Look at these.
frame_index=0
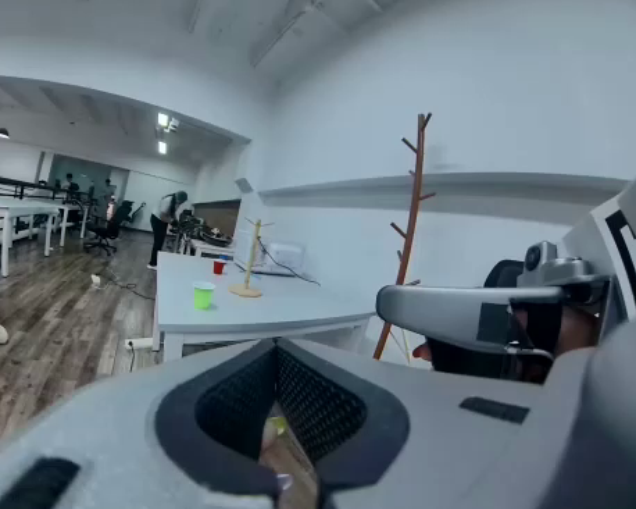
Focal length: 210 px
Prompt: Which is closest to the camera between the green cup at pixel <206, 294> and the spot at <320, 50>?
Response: It's the green cup at pixel <206, 294>.

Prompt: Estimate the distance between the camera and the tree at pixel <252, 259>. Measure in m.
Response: Looks like 0.91 metres.

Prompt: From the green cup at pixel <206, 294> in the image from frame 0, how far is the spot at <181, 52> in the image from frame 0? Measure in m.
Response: I'd say 2.83 metres.

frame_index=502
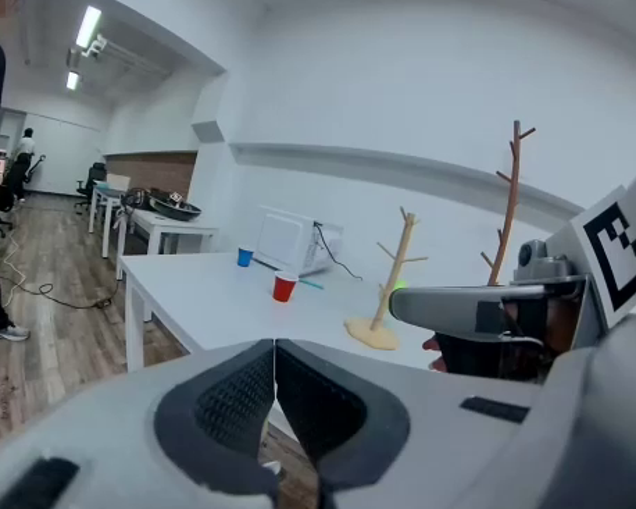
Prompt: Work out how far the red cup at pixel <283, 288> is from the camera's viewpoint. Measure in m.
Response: It's 0.60 metres away.

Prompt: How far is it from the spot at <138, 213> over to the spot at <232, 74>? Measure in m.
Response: Roughly 1.44 metres in a straight line.

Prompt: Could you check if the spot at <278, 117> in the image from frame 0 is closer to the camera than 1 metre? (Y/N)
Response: N

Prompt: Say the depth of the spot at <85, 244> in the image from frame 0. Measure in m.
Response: The camera is 2.39 metres from the spot at <85, 244> in the image from frame 0.

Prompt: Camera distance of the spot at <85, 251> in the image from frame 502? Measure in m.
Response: Close to 1.51 metres.

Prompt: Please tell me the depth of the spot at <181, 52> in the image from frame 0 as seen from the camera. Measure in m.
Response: The spot at <181, 52> in the image from frame 0 sits about 1.43 metres away.

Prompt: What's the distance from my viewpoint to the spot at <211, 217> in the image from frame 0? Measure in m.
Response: The camera is 4.30 metres from the spot at <211, 217> in the image from frame 0.

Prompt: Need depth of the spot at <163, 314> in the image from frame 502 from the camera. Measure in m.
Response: 0.36 metres.

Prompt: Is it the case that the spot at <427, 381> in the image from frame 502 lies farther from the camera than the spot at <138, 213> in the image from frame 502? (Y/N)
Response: N

